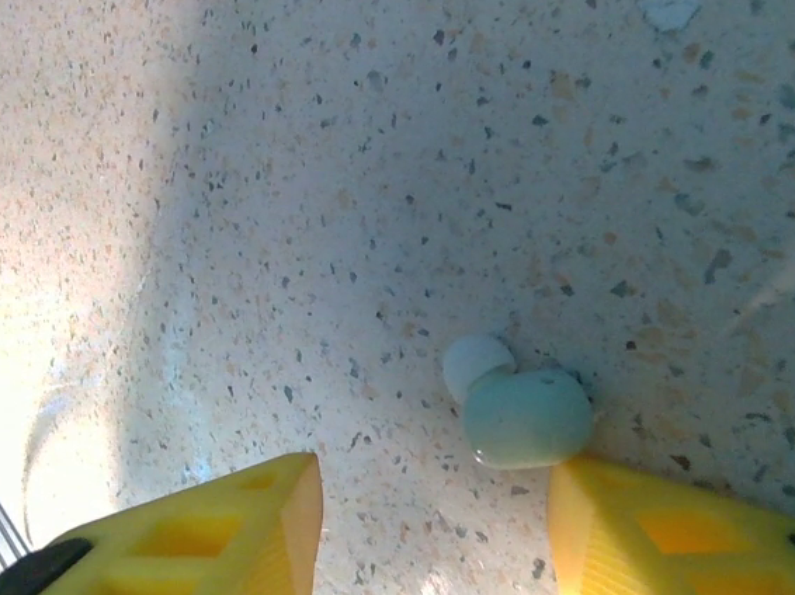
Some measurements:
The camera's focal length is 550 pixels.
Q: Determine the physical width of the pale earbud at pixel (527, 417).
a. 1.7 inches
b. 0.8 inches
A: b. 0.8 inches
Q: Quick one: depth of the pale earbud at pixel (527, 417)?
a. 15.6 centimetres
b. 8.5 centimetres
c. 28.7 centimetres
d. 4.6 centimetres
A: b. 8.5 centimetres
